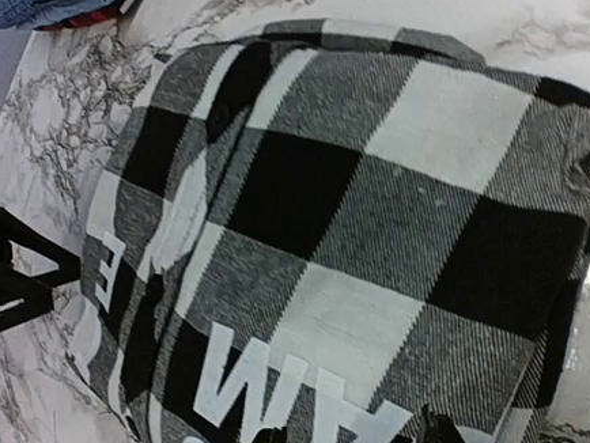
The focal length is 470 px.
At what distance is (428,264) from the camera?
0.128m

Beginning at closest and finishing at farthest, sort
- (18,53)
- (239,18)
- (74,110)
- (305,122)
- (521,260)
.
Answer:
(521,260) → (305,122) → (239,18) → (74,110) → (18,53)

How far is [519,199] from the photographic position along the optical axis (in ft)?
0.398

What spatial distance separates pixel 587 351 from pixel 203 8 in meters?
0.300

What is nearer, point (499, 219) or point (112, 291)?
point (499, 219)

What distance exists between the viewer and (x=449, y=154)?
0.436 feet

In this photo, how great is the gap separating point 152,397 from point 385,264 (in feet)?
0.356

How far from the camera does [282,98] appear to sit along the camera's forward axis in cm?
16.5

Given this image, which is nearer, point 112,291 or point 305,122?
point 305,122

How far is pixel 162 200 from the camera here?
0.641 feet

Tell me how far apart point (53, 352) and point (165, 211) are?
233 millimetres

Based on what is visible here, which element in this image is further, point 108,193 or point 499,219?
point 108,193

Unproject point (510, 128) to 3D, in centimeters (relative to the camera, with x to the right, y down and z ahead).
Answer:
(6.3, -2.8, 12.6)

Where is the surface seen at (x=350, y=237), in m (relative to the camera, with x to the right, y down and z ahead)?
(0.017, 0.005, 0.141)

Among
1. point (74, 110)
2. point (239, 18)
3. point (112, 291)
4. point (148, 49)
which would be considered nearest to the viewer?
point (112, 291)

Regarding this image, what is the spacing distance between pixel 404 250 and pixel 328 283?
0.025 metres

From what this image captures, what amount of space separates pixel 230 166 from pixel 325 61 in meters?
0.051

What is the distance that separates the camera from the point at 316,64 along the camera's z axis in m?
0.163

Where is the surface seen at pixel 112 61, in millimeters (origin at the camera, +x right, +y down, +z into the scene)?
(-158, -134, 364)

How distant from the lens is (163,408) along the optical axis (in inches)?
6.60

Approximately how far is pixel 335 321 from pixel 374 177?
45 mm

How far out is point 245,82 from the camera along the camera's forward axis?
177 millimetres

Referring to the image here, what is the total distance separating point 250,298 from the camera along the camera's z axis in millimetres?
150
